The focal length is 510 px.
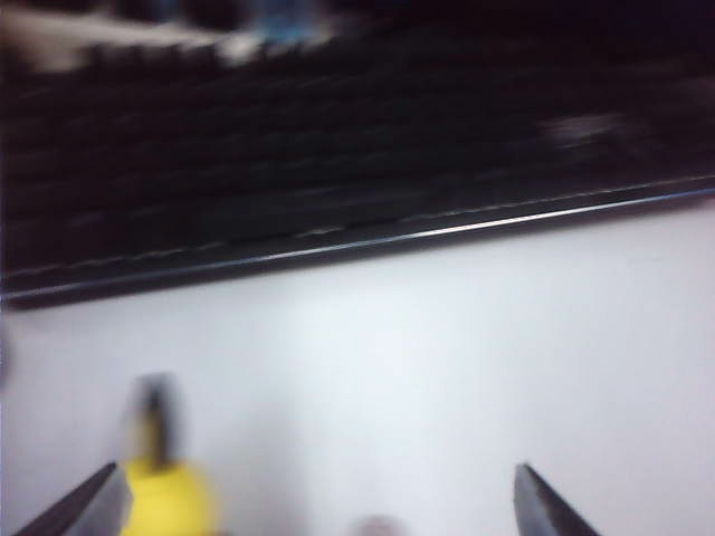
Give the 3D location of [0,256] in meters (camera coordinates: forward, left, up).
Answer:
(0.190, 0.137, 0.005)

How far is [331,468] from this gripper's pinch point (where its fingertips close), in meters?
0.102

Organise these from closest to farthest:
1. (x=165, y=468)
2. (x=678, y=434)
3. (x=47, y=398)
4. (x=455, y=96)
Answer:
(x=165, y=468) < (x=47, y=398) < (x=678, y=434) < (x=455, y=96)

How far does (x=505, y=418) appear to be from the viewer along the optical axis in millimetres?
217

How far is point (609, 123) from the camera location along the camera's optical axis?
1.007 feet

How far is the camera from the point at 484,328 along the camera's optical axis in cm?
24.4

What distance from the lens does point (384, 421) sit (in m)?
0.205

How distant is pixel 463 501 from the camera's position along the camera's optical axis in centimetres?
19.1

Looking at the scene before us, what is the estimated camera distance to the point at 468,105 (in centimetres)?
28.8

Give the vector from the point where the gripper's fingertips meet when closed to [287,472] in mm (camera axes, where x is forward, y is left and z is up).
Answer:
(91, 20, -36)

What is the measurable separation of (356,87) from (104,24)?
5.71 inches

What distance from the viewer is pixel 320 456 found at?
0.192 m

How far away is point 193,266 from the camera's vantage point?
21.2 centimetres

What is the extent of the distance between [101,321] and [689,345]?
11.06 inches

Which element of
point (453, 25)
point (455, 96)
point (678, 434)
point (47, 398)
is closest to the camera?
point (47, 398)

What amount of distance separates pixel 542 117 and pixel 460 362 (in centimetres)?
15.7

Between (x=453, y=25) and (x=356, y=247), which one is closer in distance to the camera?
(x=356, y=247)

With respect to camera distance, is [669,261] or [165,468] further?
[669,261]

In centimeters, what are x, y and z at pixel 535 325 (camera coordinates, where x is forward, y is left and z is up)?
(25.2, -8.4, -2.8)

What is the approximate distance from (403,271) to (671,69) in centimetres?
25.1

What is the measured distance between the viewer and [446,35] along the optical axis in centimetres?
32.3

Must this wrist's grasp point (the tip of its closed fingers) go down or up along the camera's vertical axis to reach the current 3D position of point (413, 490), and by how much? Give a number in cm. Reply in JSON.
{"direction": "down", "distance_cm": 4.5}

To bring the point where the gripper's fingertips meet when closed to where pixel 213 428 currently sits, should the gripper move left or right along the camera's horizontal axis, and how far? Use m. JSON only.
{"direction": "left", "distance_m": 0.048}

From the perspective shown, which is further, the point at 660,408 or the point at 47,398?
the point at 660,408

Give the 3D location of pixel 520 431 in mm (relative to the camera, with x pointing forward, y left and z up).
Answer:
(214, -64, -68)

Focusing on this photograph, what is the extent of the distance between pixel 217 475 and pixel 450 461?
0.088m

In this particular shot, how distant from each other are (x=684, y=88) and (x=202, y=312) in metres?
0.337
